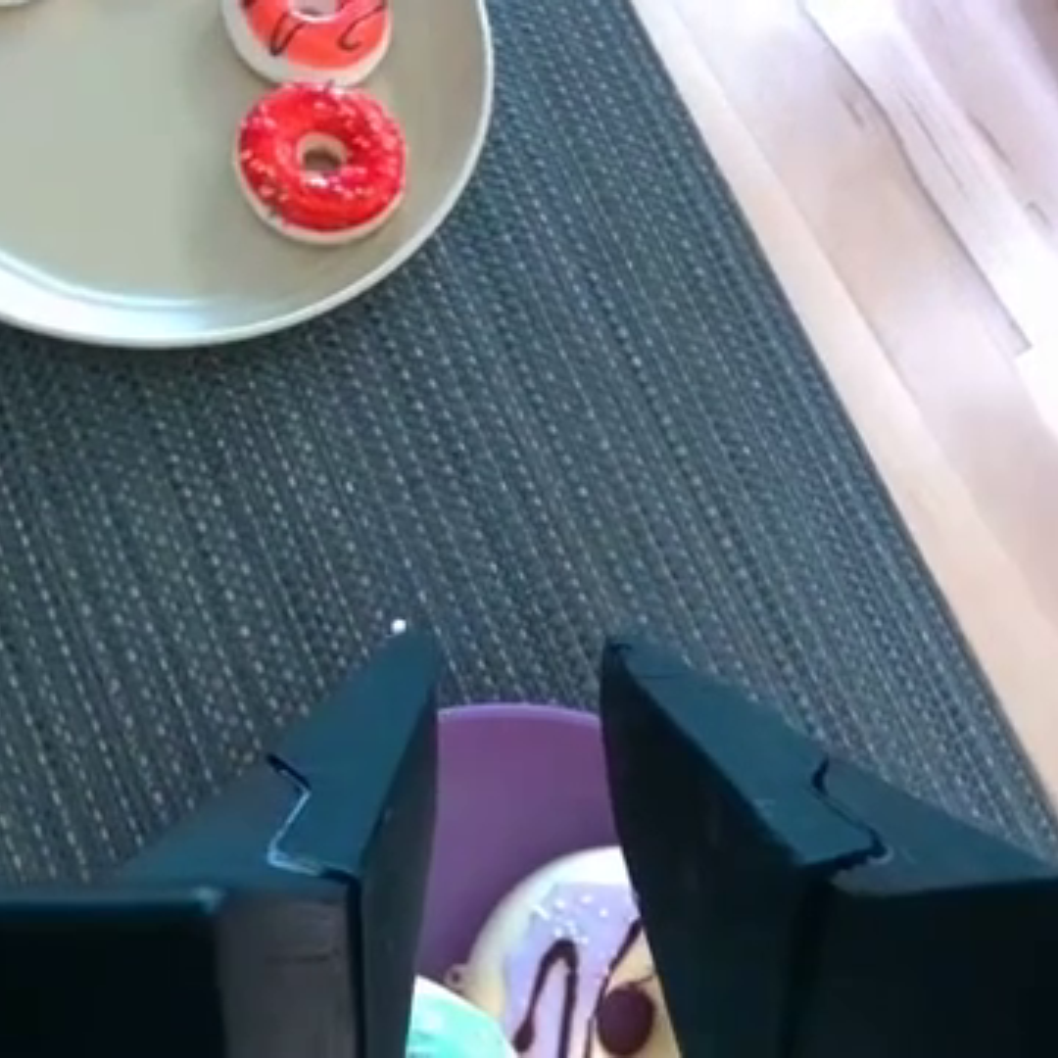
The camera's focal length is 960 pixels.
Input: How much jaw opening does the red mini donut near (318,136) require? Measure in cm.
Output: Around 5 cm, I'd say.
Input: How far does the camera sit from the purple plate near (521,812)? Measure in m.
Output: The purple plate near (521,812) sits about 0.25 m away.
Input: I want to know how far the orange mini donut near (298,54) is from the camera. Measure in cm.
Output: Maybe 28 cm.
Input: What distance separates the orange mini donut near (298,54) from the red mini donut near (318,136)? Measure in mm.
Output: That's roughly 27 mm.
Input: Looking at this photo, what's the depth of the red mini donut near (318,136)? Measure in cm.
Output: Maybe 28 cm.
